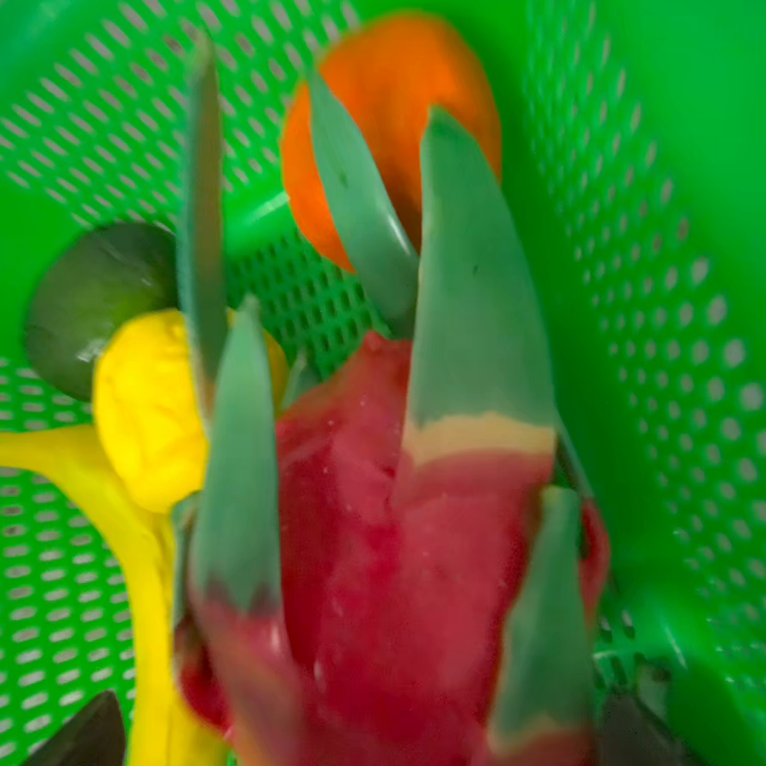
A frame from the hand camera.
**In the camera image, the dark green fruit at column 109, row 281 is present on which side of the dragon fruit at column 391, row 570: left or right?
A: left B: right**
A

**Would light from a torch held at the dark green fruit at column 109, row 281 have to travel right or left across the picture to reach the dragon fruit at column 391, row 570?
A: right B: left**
A

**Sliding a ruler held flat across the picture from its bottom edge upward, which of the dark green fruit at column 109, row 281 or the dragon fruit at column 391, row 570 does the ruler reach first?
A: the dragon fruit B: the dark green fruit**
A

